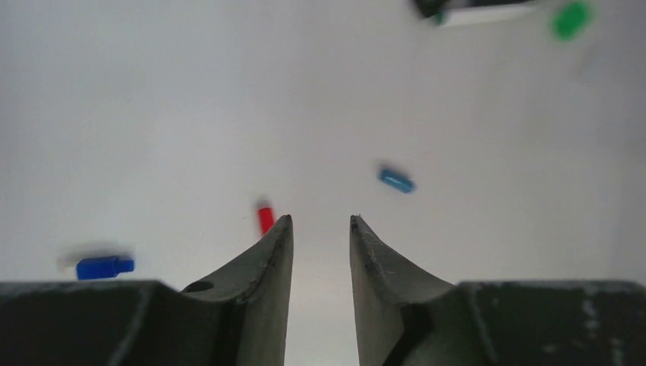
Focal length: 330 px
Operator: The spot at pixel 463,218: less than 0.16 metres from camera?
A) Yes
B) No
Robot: B
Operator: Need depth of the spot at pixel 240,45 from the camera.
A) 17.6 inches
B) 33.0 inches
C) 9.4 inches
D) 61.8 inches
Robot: C
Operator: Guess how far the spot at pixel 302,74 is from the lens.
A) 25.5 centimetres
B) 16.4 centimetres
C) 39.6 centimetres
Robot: A
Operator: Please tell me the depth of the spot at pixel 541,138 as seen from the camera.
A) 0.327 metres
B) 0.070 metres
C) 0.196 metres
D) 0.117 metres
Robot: A
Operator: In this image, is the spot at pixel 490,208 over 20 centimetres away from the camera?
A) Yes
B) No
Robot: A
